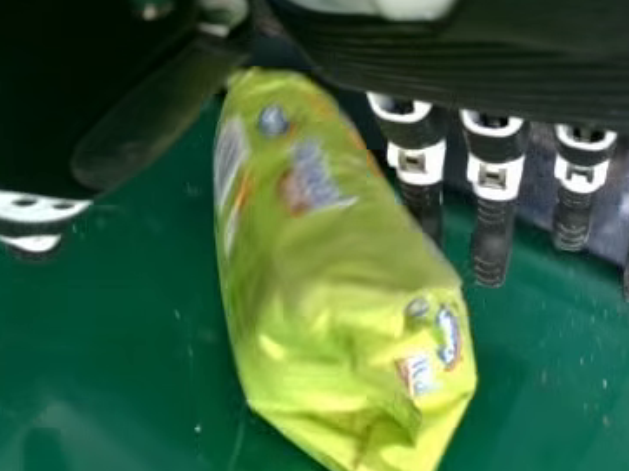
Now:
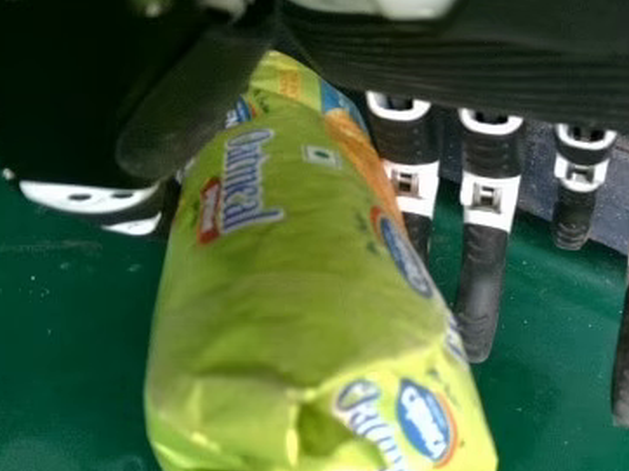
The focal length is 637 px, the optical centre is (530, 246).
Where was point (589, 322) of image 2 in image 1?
[541, 302]
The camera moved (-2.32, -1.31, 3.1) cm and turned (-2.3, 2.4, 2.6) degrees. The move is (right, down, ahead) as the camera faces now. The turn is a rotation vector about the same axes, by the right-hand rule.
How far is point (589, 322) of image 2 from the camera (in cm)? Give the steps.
In image 1: (541, 302)
Lens distortion: small
Without the rotation = (541, 302) rotated by (2.3, -2.4, -2.6) degrees = (516, 276)
Disparity in x = 516 - 589 = -73 px
Pixels from centre = 516 - 530 = -14 px
Depth = (focal length × move right - pixels from centre × move ahead) / disparity = (637 × (-2.32) - (-14) × 3.1) / (-73) = (-1477.84 - (-43.4)) / (-73) = -1434.44 / (-73) = 19.6 cm
